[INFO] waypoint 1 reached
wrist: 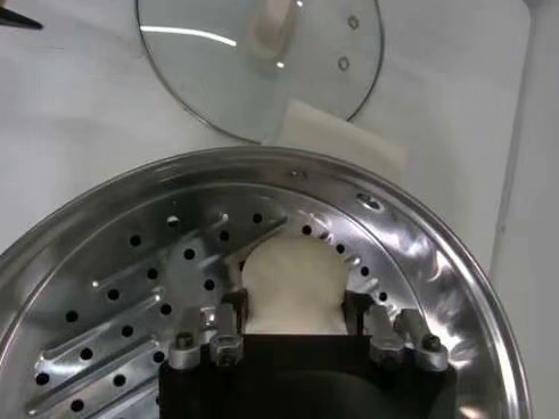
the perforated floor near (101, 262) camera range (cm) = 24
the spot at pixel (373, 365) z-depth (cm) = 15
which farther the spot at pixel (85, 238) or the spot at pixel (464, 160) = spot at pixel (464, 160)
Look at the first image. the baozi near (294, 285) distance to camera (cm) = 22
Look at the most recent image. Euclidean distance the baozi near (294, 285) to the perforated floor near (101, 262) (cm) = 12
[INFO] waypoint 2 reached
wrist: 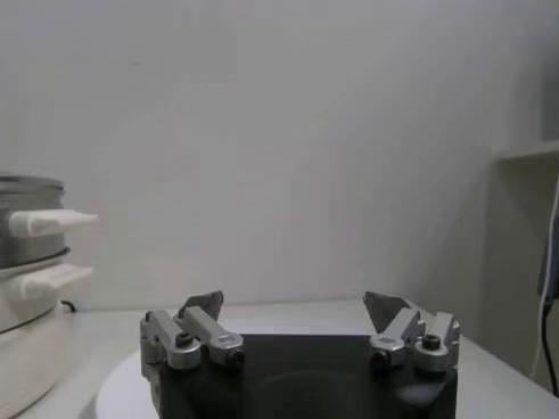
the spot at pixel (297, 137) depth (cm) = 72
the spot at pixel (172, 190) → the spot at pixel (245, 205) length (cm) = 14
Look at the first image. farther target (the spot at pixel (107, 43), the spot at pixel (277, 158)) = spot at pixel (107, 43)
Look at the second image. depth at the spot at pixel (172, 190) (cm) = 70
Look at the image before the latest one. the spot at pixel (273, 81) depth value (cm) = 41
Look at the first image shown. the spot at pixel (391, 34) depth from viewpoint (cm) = 46
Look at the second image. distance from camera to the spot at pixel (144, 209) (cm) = 70
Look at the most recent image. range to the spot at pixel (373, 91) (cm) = 73
